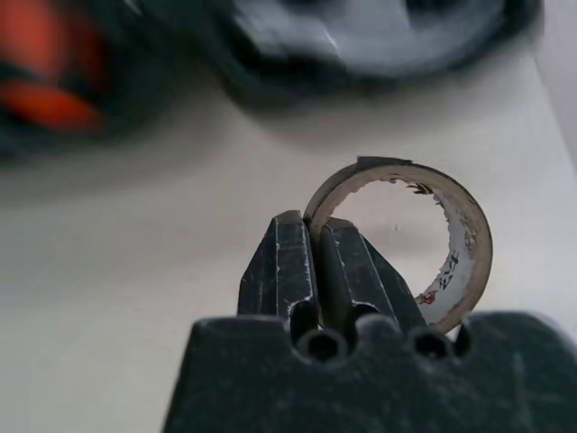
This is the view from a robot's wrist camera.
does the spot at pixel (281, 310) sit further than 100 mm away from the lens
True or false?
=> false
Give the depth of the small dark tape roll near (451, 257) relative to the camera. Measure in millimetres.
=> 102 mm
What's the camera depth reading for the spot at pixel (44, 142)? Measure in millimetres.
=> 128 mm
What's the difference between how far the spot at pixel (452, 183) is and how far the spot at pixel (361, 403) is from the camera? Measure in millimetres.
=> 40 mm
How far does the spot at pixel (59, 99) lie from the point of view of this shot? Measure in millimetres.
=> 120 mm
Is the spot at pixel (448, 206) more distant from the camera than 200 mm? True or false?
=> false
Straight-line distance, the small dark tape roll near (451, 257) to the spot at pixel (448, 206)? Measure in millimetres.
=> 16 mm
Estimate the distance between the camera and the spot at pixel (459, 247). Measure in millimetres.
=> 97 mm
